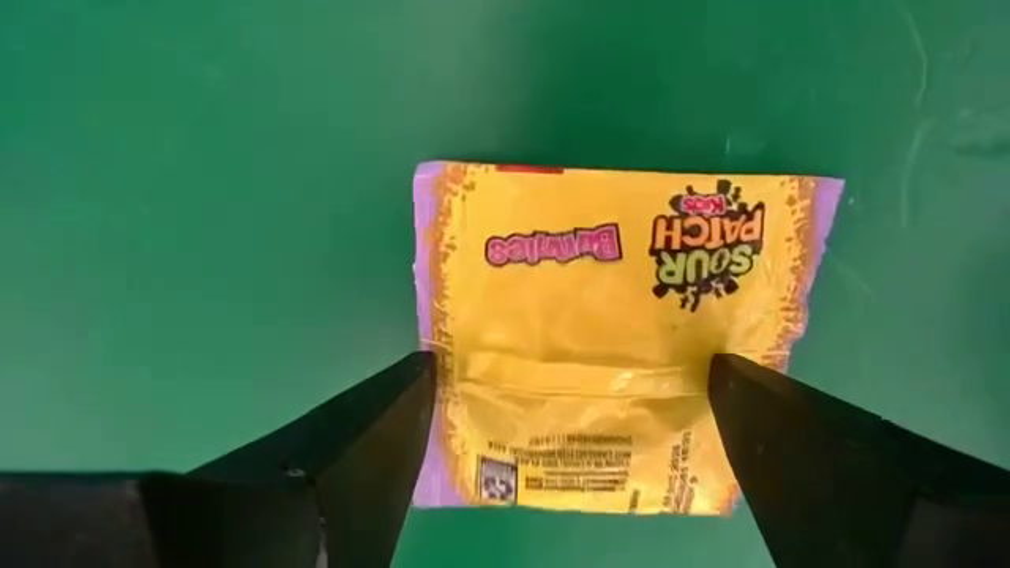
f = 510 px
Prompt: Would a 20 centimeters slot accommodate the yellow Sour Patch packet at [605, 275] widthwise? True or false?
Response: True

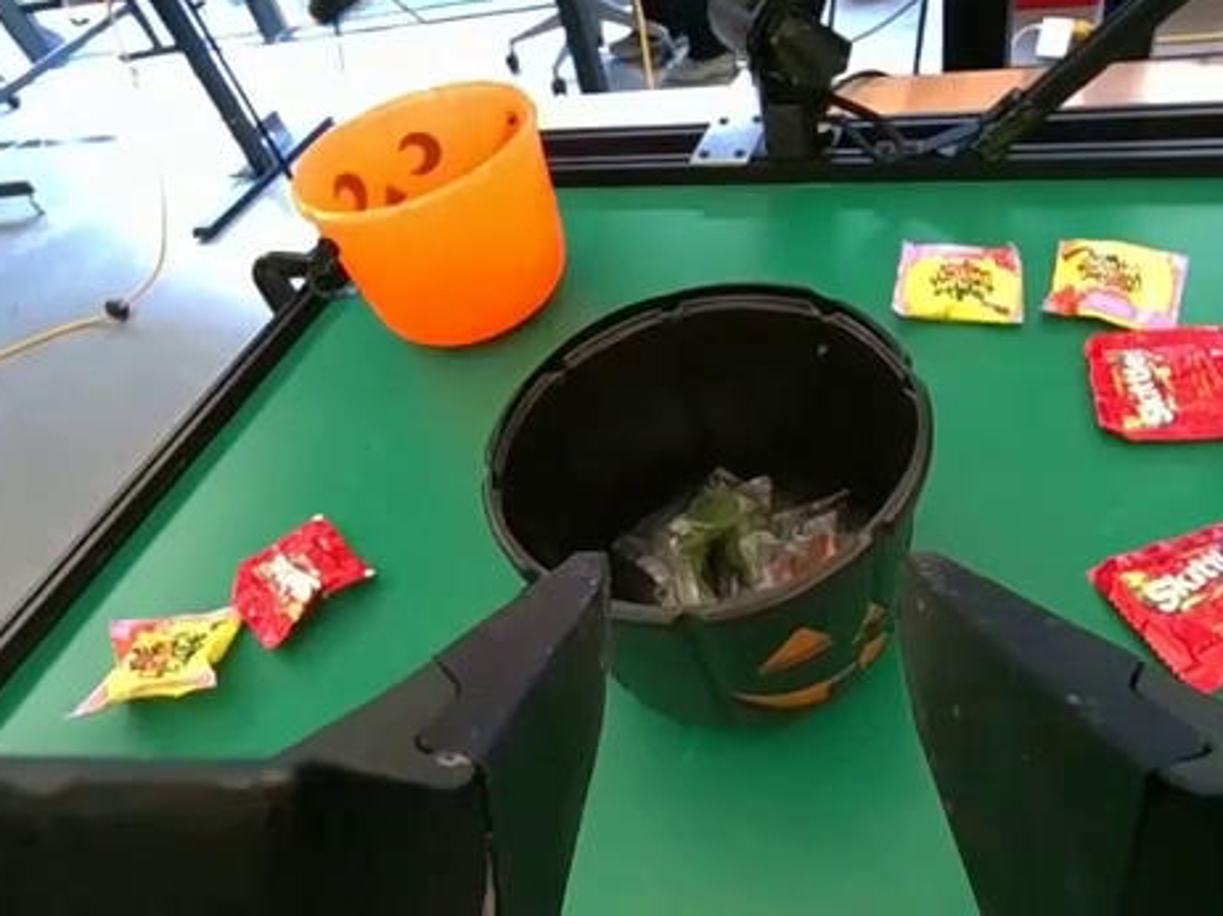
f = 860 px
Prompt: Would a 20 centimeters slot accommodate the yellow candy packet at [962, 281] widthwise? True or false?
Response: True

